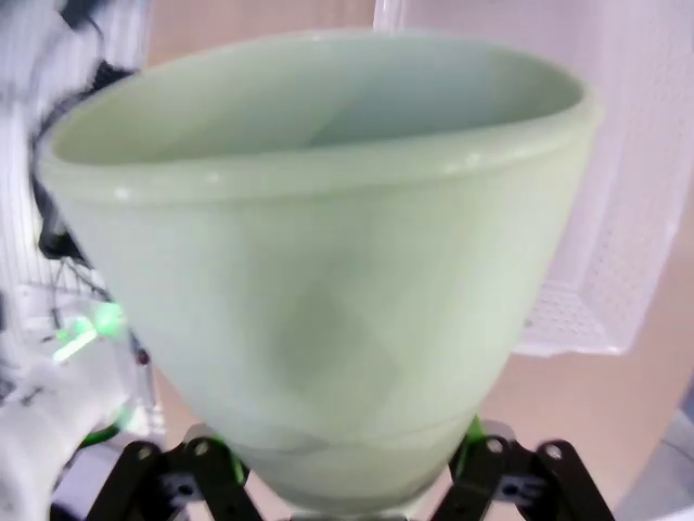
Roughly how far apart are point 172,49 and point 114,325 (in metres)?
0.40

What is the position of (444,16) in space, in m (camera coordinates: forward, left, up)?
(0.229, -0.066, 0.180)

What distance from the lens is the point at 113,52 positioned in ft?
1.20

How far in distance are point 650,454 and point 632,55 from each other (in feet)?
1.51

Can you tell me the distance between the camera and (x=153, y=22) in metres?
0.23

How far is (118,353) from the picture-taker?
496 mm

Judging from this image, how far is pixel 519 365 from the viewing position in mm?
320

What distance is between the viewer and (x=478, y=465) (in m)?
0.09

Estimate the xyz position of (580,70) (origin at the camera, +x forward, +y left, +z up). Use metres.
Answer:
(0.232, -0.174, 0.154)

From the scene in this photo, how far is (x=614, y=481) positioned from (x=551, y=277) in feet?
1.09

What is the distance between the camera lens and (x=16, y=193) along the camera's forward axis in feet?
1.42

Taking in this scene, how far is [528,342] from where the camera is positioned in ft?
0.76

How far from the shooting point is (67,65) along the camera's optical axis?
368 millimetres

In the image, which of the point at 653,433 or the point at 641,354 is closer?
the point at 641,354

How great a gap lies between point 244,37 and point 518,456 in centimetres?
29.0

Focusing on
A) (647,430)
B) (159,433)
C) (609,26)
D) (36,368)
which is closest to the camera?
(609,26)

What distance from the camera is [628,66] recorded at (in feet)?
0.74

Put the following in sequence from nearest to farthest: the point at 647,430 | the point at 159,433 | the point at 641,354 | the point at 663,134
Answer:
the point at 663,134
the point at 641,354
the point at 647,430
the point at 159,433

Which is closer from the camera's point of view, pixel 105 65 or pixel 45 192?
pixel 105 65

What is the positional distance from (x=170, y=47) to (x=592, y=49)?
12.64 inches

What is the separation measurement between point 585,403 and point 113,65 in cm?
64.5

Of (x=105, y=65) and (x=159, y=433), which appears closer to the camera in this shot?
(x=105, y=65)

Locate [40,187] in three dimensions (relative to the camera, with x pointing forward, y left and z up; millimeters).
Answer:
(415, 424, 121)
